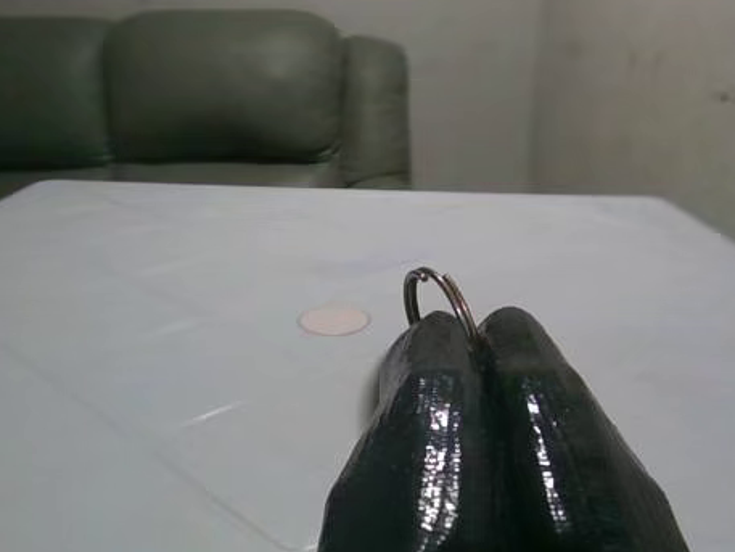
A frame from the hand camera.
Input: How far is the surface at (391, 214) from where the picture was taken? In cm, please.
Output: 81.2
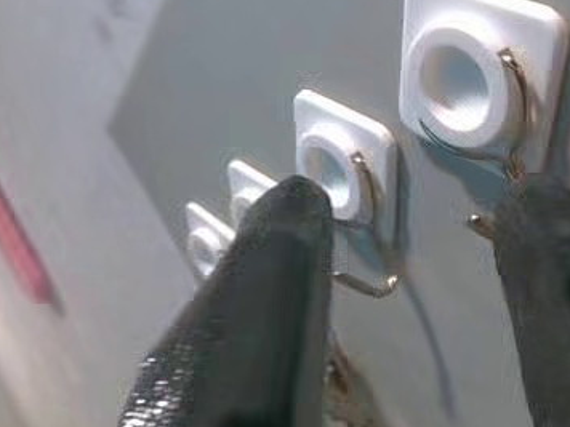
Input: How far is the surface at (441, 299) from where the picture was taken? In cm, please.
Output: 18.8
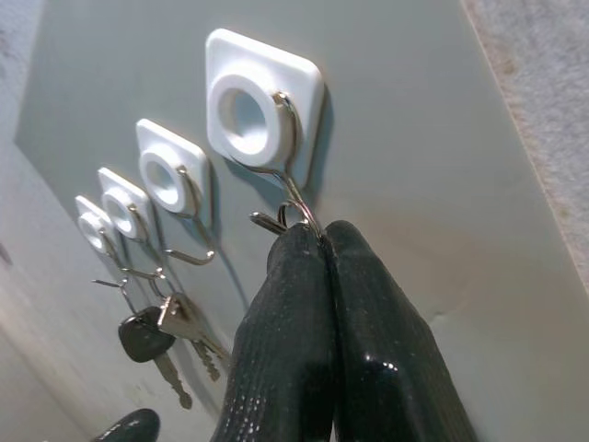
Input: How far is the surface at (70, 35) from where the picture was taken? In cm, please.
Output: 16.5
